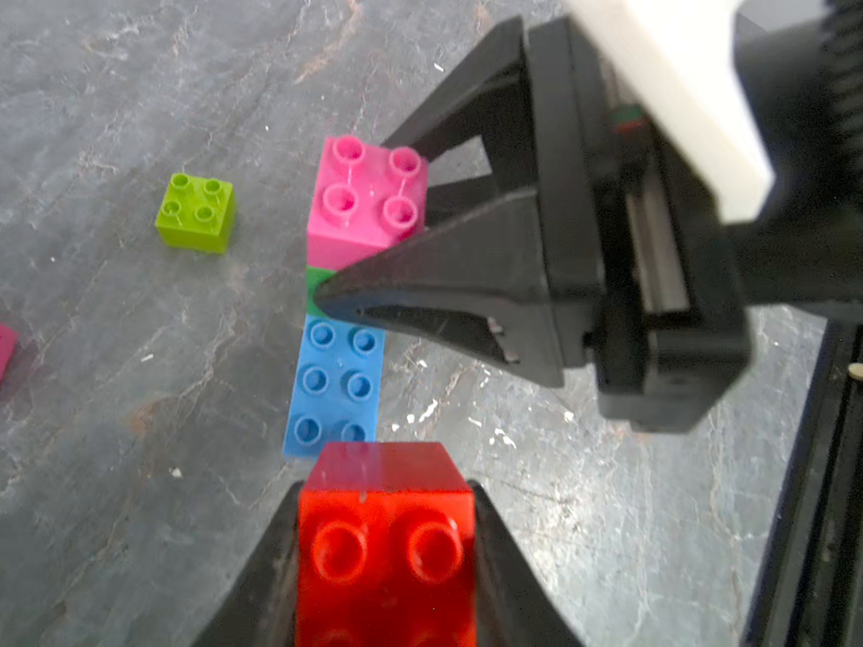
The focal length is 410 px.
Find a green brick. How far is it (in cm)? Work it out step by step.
Position in the image: (195, 215)
Edges: (190, 248), (202, 179)
Apparent size = sqrt((202 - 190)**2 + (248 - 179)**2) = 70 px
Physical size ~ 3.5 cm
Depth = focal length * physical size / apparent size = 410 * 3.5 / 70 = 20.5 cm
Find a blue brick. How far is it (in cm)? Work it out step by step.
Position in the image: (341, 352)
Edges: (294, 385), (378, 399)
Apparent size = sqrt((378 - 294)**2 + (399 - 385)**2) = 85 px
Physical size ~ 3.0 cm
Depth = focal length * physical size / apparent size = 410 * 3.0 / 85 = 14.5 cm
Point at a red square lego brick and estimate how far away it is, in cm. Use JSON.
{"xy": [386, 499], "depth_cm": 7.4}
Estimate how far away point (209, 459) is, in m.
0.185
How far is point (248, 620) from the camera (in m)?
0.060
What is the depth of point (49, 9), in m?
0.275
